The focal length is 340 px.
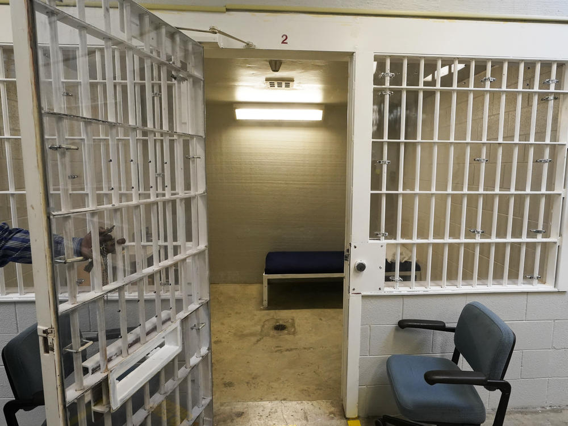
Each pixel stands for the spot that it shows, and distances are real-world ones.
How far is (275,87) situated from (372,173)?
6.27ft

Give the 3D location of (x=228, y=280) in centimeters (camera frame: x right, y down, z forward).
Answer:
(-77, 93, 474)

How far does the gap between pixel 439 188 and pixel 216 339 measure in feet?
7.89

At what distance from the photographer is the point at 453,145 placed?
2.09 meters

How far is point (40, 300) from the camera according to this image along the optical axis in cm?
106

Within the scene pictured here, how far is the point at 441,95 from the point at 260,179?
8.30 feet

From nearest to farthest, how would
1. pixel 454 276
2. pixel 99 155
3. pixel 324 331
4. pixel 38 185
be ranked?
pixel 38 185, pixel 99 155, pixel 454 276, pixel 324 331

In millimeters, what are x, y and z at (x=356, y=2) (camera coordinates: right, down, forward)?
(408, -1186, 1942)

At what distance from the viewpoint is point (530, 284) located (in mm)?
2211

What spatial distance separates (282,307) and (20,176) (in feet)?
9.35

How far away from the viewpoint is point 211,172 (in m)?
4.52

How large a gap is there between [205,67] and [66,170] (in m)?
2.07

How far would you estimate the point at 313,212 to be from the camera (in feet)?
15.4

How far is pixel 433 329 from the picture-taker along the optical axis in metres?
2.03

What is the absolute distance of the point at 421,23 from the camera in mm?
1917

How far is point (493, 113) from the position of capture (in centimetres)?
219

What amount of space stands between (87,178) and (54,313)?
0.46 metres

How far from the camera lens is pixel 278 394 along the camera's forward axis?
247 cm

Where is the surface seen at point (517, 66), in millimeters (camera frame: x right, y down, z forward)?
(1404, -882, 2070)

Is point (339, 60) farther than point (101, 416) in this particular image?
Yes

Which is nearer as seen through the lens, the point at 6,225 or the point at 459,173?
the point at 6,225

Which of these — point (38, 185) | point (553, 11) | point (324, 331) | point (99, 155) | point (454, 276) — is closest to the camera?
point (38, 185)

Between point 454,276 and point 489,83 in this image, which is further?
point 454,276
